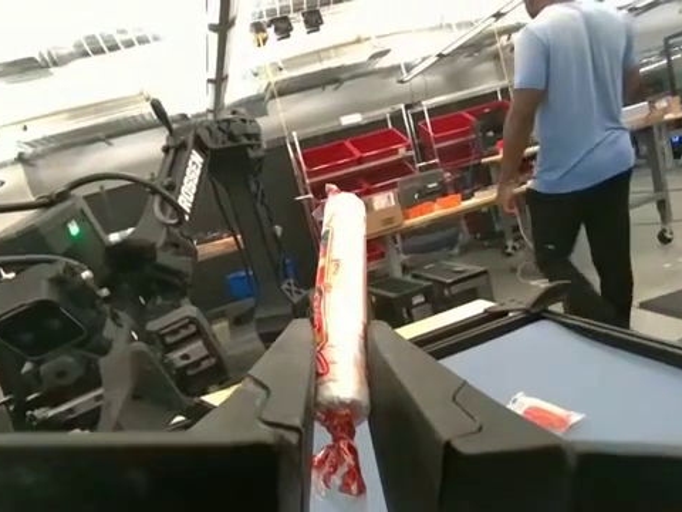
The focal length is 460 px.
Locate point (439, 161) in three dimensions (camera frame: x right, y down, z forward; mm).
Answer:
(932, -905, 4513)

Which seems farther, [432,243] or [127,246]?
[432,243]

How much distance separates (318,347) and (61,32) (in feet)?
14.661

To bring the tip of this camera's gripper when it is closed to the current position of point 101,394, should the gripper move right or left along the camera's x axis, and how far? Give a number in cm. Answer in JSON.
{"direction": "left", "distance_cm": 15.2}

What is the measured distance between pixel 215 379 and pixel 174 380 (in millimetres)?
27

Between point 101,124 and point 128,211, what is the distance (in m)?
1.053

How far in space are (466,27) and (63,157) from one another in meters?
4.384

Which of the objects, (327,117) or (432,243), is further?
(327,117)

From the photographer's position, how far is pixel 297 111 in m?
4.906

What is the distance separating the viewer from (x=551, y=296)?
74.7cm

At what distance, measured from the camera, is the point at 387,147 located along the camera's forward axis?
15.001 ft

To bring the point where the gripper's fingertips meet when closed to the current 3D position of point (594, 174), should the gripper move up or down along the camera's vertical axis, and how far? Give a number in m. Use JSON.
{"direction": "up", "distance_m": 0.331}

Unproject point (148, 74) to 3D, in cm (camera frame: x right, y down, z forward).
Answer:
(-180.6, -169.7, 416.2)

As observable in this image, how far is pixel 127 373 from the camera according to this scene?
0.837 feet

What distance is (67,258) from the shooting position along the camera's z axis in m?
0.311

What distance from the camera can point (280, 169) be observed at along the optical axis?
460.0 centimetres

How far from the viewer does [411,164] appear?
4.571 meters

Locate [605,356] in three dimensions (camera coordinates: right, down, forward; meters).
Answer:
(0.318, 0.121, 0.581)

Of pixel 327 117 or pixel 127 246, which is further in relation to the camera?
pixel 327 117

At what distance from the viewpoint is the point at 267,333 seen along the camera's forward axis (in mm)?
628

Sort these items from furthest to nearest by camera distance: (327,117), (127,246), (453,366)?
(327,117) > (453,366) > (127,246)

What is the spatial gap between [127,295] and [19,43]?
430.1 cm

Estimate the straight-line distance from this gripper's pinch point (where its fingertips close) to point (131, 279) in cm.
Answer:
31.6

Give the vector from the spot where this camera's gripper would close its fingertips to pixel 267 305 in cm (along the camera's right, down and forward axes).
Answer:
(-10.3, 4.8, 51.6)

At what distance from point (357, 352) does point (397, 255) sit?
324.3 centimetres

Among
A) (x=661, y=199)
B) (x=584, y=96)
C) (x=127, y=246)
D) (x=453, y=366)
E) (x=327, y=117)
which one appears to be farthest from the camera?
(x=327, y=117)

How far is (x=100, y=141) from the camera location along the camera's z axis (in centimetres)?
443.6
